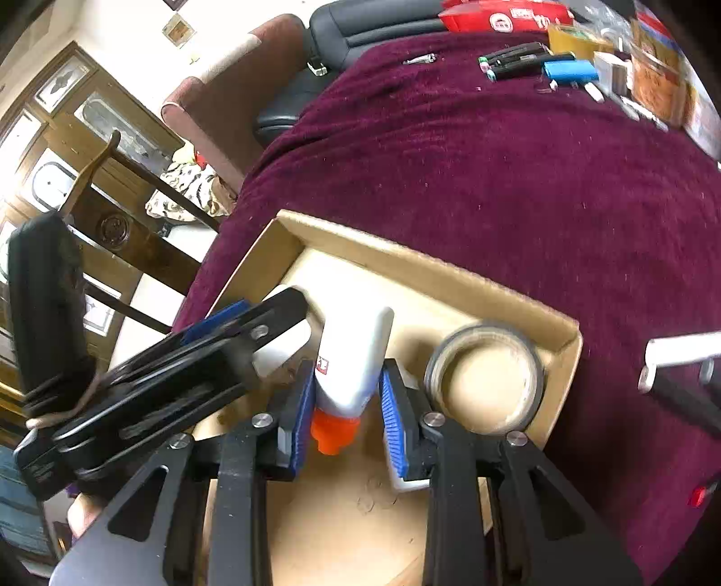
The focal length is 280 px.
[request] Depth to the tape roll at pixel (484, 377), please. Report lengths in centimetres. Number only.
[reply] 12.3
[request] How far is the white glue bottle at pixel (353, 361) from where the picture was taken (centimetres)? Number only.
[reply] 10.3
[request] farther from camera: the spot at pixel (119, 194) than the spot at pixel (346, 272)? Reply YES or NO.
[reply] YES
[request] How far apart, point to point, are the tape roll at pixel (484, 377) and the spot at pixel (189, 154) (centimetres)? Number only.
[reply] 217.7
